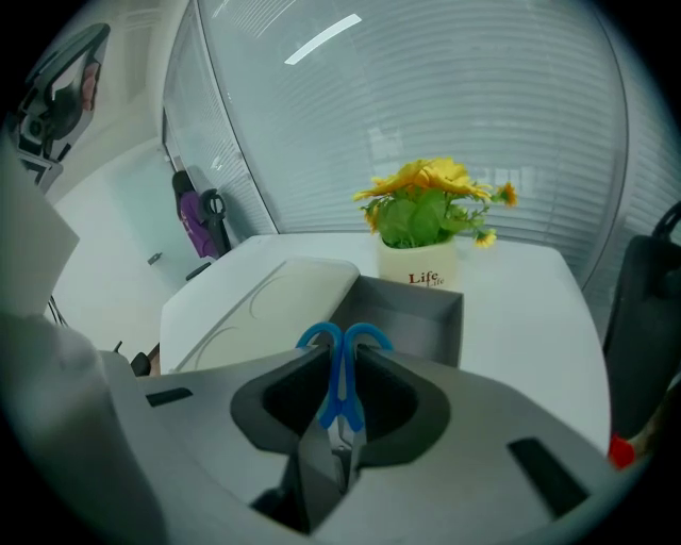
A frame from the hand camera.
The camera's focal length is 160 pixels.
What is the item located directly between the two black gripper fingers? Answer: A pair of blue-handled scissors
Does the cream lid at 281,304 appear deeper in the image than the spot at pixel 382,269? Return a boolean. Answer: false
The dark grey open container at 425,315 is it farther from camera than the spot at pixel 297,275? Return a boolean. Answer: false
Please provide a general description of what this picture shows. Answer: A wide-angle view shows a gripper with blue-handled scissors between its jaws, in front of a white table bearing a grey open box, a pale lid and a pot of yellow flowers.
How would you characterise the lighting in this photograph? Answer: The scene is brightly and fairly evenly lit, with a strip of light reflected in the glass.
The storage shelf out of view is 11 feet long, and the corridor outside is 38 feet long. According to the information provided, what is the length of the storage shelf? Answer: The storage shelf is stated to be 11 feet long.
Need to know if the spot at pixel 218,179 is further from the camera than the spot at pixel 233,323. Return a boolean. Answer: true
